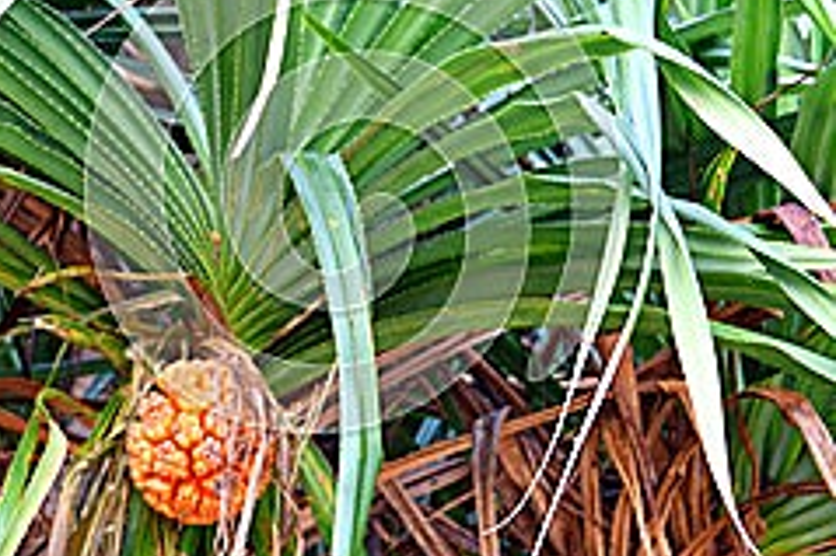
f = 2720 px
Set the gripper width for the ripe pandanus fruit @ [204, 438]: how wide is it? 0.16 m
